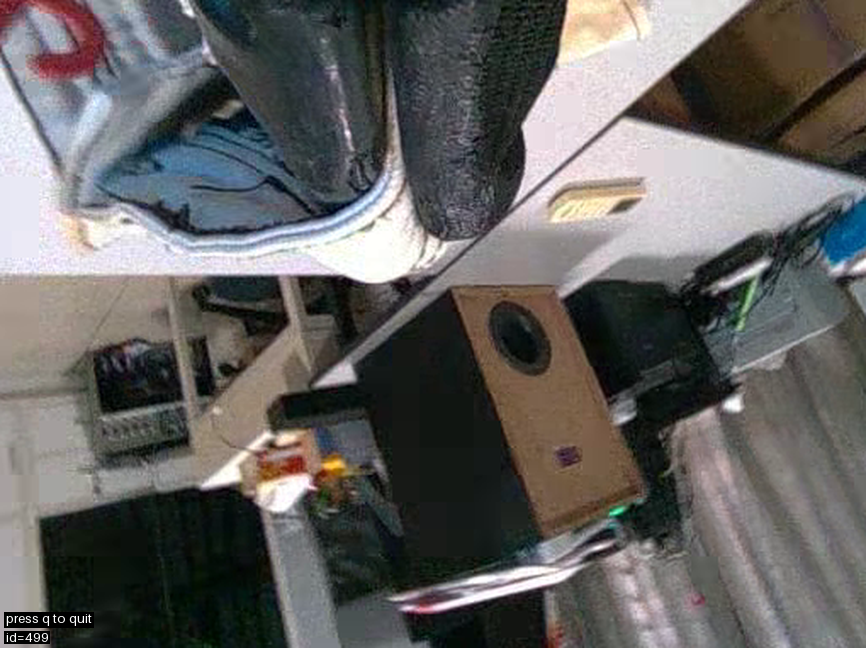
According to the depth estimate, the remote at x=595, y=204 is seventy-eight centimetres from the camera.
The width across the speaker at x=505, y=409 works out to thirty-one centimetres.
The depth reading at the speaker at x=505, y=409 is eighty-four centimetres.
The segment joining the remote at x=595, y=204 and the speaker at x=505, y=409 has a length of twenty-seven centimetres.
